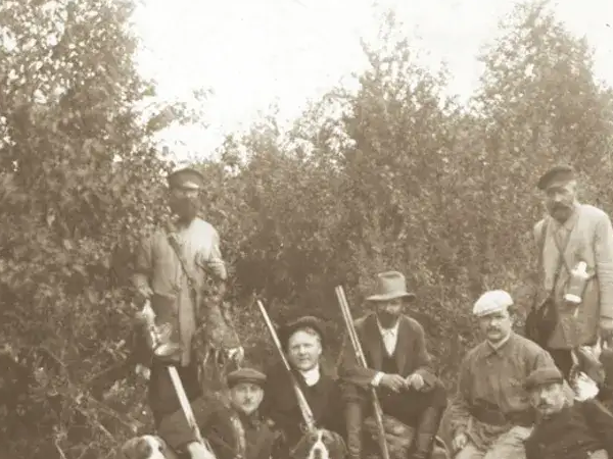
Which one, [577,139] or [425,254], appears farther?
[577,139]

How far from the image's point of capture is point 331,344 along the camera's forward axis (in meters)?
10.1

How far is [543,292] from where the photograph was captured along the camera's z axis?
764 centimetres

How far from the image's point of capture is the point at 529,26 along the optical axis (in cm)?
1105

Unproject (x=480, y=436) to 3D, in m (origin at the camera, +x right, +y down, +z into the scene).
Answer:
(1.37, 1.63, 7.70)

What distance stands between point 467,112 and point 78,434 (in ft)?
18.1

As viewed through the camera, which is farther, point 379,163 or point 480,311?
point 379,163

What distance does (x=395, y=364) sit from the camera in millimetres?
8199

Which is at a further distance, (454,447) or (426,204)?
(426,204)

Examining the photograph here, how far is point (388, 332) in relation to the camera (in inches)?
328

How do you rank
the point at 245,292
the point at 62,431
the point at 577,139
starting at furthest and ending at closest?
the point at 577,139
the point at 245,292
the point at 62,431

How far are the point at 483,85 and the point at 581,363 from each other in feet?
16.6

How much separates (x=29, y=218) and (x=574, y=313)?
160 inches

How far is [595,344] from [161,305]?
3.29 m

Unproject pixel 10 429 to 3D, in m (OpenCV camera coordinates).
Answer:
(-2.21, 1.50, 7.56)

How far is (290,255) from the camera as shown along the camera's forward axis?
10.6 m

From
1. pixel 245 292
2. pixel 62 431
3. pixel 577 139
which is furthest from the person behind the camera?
pixel 577 139

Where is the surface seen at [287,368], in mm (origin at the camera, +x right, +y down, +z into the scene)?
(-146, 1088, 7739)

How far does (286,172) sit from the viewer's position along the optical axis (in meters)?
11.2

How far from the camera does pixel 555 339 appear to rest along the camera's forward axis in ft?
24.8

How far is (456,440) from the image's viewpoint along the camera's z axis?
766 centimetres

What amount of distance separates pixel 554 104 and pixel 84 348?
25.6 feet

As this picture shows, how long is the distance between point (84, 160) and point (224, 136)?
2073 millimetres
